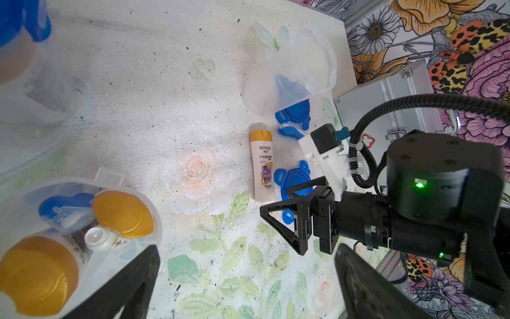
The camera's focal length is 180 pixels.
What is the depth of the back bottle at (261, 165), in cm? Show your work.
Real span ≈ 3.5 cm
Edges: (252, 166), (272, 164)
Apparent span = √((272 − 252)² + (166 − 164)²) = 20 px
Distance = focal length × real span ÷ apparent span = 180 × 3.5 ÷ 20 = 31.5 cm
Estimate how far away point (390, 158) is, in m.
0.166
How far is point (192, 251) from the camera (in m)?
0.251
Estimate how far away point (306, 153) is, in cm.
24.6
